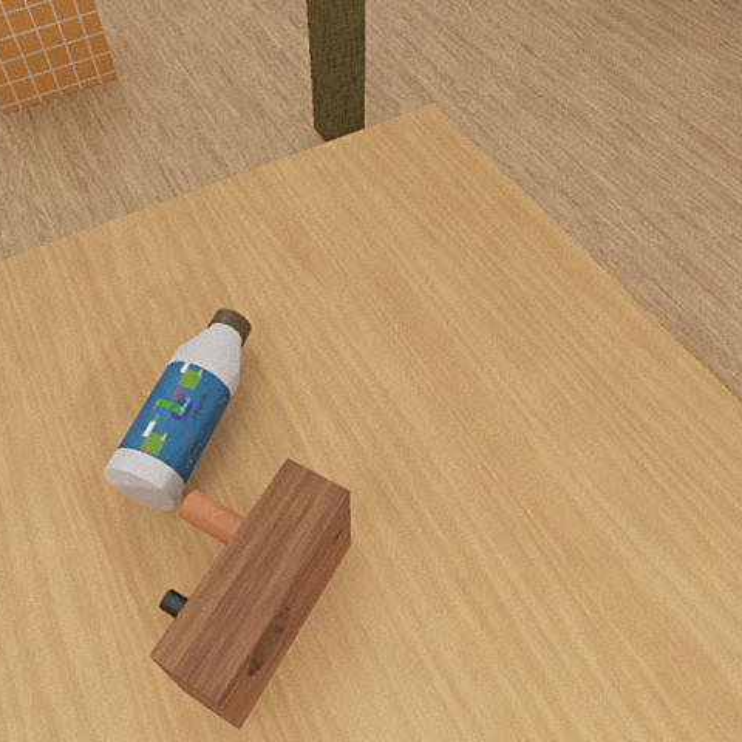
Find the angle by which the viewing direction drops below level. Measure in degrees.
55

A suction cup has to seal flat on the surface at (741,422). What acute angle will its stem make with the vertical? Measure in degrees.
0

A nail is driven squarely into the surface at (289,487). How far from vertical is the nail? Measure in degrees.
0

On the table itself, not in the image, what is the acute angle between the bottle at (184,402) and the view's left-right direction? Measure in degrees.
71

